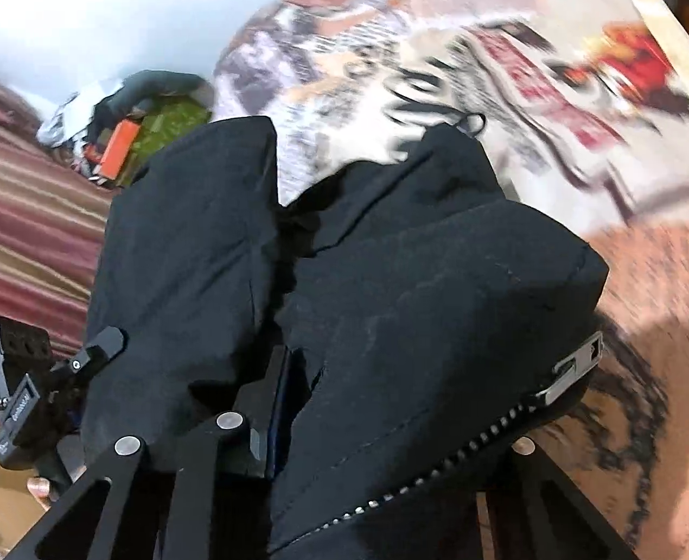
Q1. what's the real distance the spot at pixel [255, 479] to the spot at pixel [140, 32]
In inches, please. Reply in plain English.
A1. ~68.5 inches

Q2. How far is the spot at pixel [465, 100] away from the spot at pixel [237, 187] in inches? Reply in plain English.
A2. Roughly 7.4 inches.

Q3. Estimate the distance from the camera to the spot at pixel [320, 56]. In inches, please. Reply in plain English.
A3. 16.3 inches.

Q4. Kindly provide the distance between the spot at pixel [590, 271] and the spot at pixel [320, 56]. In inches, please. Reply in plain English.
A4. It comes to 18.8 inches.

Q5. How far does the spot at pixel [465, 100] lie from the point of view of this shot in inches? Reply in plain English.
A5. Roughly 8.9 inches from the viewpoint.

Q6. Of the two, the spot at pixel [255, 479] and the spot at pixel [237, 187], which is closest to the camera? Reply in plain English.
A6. Pretty sure it's the spot at pixel [255, 479].

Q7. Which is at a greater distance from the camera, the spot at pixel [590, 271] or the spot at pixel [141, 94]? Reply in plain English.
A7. The spot at pixel [141, 94] is more distant.

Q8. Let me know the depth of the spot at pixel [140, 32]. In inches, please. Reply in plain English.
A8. Approximately 39.1 inches.

